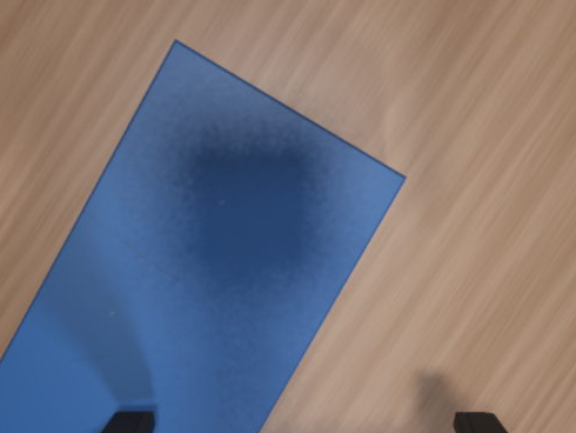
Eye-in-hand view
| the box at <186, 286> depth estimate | 110 mm. |
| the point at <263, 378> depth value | 113 mm. |
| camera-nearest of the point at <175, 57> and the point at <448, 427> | The point at <175, 57>. |
